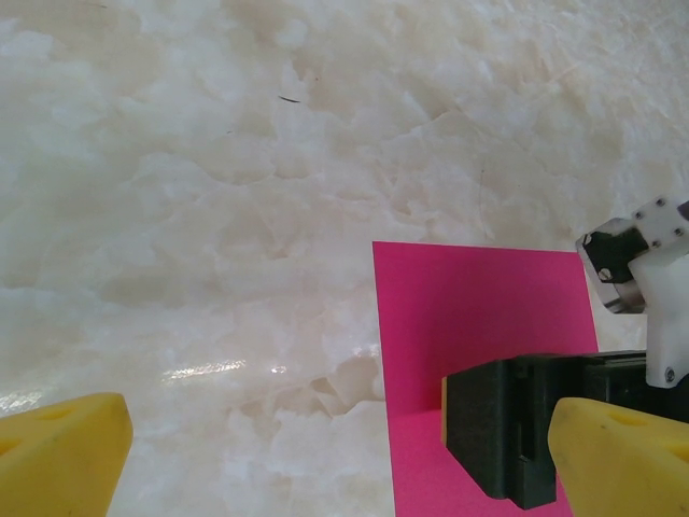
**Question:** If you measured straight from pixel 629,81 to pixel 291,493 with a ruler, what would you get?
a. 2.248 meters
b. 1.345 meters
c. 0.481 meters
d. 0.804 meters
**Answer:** c. 0.481 meters

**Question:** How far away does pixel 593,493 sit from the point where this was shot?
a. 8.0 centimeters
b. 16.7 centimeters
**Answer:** a. 8.0 centimeters

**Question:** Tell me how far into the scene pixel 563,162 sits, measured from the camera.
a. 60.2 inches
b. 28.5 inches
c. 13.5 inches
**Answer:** c. 13.5 inches

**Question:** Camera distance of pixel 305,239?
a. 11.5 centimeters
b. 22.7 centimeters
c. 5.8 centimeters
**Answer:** b. 22.7 centimeters

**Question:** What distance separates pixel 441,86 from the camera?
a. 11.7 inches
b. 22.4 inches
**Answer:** a. 11.7 inches

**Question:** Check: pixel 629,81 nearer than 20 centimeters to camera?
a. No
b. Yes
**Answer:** a. No

